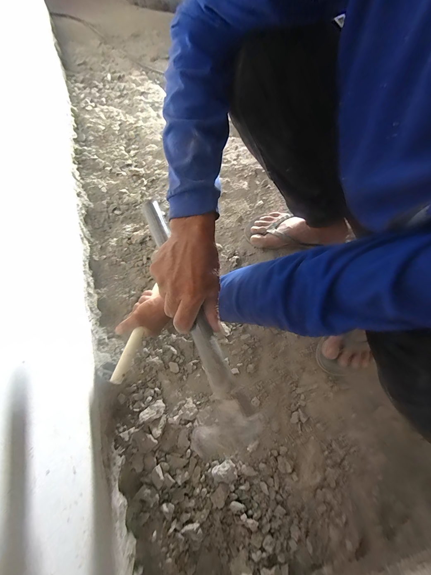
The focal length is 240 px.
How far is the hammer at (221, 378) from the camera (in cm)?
29.9
